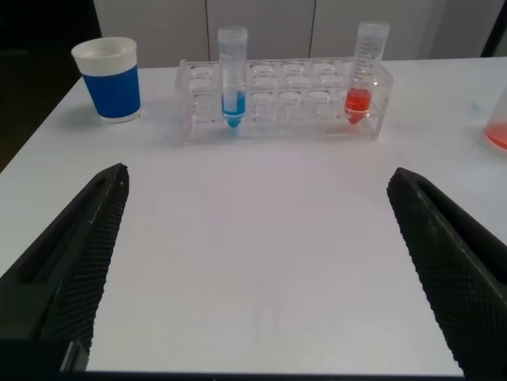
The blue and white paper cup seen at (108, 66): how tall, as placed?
Around 9.0 cm

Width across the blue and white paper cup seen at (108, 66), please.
Around 6.4 cm

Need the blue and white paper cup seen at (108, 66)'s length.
Around 11.0 cm

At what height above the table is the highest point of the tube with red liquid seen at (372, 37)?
Around 12.2 cm

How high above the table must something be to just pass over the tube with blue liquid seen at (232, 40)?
Around 11.8 cm

